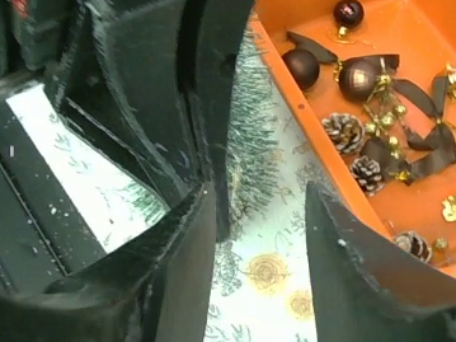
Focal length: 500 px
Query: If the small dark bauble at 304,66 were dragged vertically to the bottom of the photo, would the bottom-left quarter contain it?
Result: no
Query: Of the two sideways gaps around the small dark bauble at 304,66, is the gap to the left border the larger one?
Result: yes
